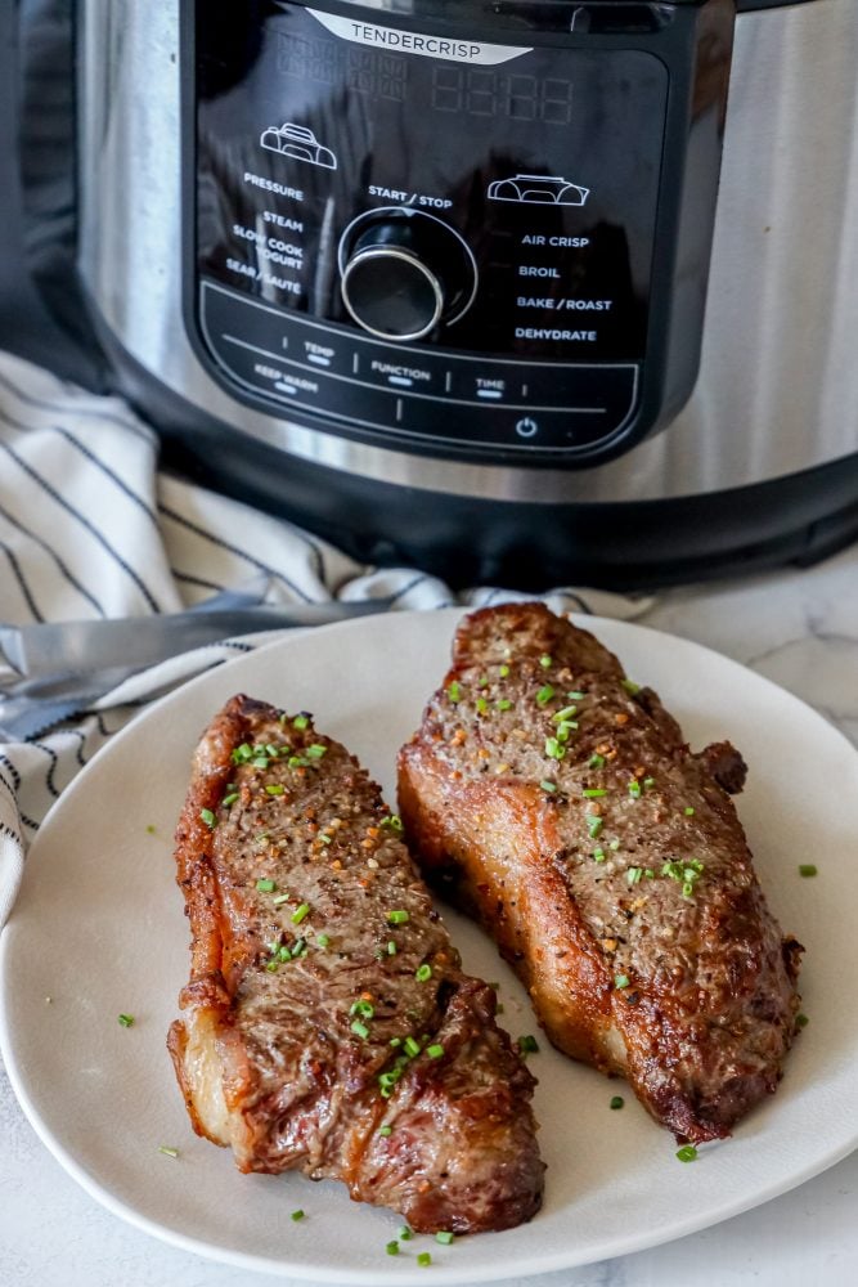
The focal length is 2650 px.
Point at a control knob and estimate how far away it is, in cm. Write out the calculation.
Position in the image: (404, 273)
Edges: (340, 243), (471, 303)
Apparent size = sqrt((471 - 340)**2 + (303 - 243)**2) = 144 px
Physical size ~ 4.4 cm
Distance from the camera = focal length * physical size / apparent size = 2650 * 4.4 / 144 = 81.0 cm
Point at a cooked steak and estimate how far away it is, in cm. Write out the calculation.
Position in the image: (603, 866)
Edges: (461, 627), (746, 1110)
Apparent size = sqrt((746 - 461)**2 + (1110 - 627)**2) = 561 px
Physical size ~ 16.2 cm
Distance from the camera = focal length * physical size / apparent size = 2650 * 16.2 / 561 = 76.5 cm
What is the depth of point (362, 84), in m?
0.795
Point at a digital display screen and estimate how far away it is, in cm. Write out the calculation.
Position in the image: (444, 81)
Edges: (279, 55), (570, 107)
Apparent size = sqrt((570 - 279)**2 + (107 - 55)**2) = 296 px
Physical size ~ 8.8 cm
Distance from the camera = focal length * physical size / apparent size = 2650 * 8.8 / 296 = 78.8 cm
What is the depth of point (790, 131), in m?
0.797
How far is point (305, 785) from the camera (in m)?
0.789
